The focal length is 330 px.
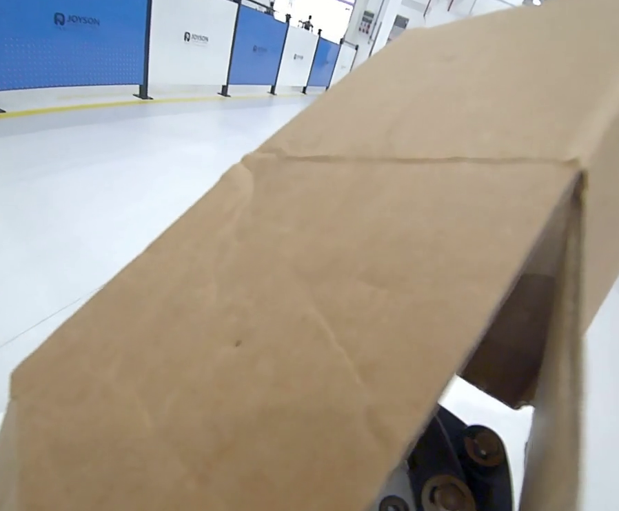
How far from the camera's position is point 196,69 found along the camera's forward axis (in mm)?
4053

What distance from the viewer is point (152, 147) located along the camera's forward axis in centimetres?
266.9

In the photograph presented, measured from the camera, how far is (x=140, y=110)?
3291 mm

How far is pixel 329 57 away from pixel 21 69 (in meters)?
5.209

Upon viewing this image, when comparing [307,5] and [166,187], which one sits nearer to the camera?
[166,187]

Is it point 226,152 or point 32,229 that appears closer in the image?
point 32,229

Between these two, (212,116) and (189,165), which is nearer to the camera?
(189,165)

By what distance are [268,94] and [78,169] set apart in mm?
4153

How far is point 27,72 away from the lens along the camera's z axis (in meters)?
2.465

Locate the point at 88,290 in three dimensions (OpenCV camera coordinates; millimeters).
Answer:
(-899, 142, 1341)

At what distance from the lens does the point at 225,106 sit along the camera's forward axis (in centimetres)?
430.6

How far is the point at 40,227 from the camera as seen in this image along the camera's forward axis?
61.32 inches

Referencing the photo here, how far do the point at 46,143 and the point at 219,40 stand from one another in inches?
108.65

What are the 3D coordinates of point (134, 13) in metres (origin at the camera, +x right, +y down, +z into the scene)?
(-1.586, -2.195, 3.066)

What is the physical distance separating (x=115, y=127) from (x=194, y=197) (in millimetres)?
1204

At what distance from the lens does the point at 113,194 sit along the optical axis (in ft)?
6.490

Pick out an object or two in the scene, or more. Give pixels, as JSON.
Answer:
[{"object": "carton", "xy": [307, 323]}]

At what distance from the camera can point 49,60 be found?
2582 mm
